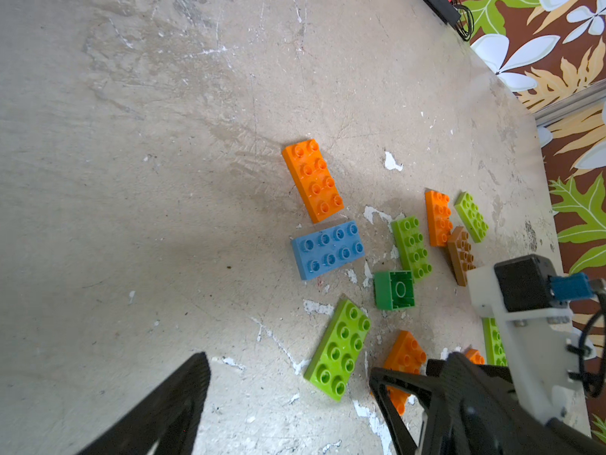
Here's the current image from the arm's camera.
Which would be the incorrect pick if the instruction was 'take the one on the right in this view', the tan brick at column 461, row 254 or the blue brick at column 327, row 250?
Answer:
the blue brick
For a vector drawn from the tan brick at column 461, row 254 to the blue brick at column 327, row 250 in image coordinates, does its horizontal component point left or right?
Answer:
left
